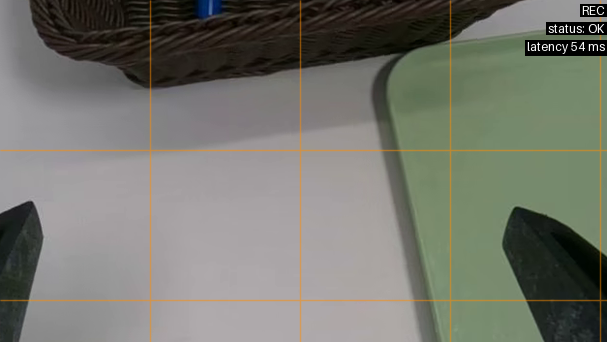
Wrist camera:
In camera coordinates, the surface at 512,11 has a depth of 470 millimeters.
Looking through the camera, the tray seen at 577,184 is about 412 millimeters away.
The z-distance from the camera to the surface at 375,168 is 415 millimeters.
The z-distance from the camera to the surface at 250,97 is 435 millimeters.
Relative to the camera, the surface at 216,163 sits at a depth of 414 millimeters.
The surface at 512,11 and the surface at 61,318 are 370 millimeters apart.
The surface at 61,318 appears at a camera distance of 366 millimeters.
